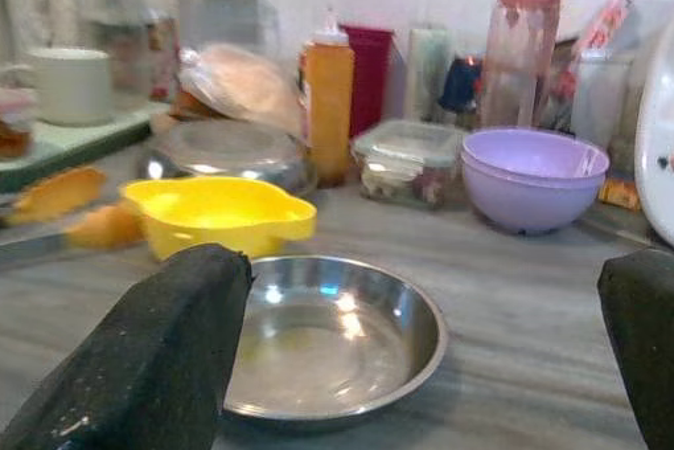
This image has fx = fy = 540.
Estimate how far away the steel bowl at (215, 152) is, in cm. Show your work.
Actual size ≈ 15.2 cm
Endpoints: (145, 144), (311, 163)
Size in pixels = √((311 - 145)² + (163 - 144)²) = 167 px
Depth = focal length · actual size / size in pixels = 540 · 15.2 / 167 = 49.1 cm
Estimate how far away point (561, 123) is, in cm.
65.8
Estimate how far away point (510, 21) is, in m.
0.56
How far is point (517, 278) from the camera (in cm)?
42.2
